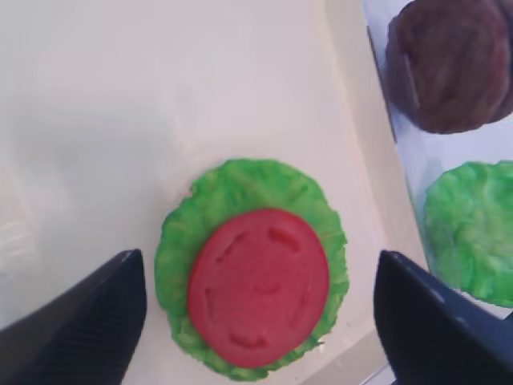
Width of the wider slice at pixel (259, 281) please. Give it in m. 0.079 metres
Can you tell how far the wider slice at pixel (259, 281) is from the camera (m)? 0.199 metres
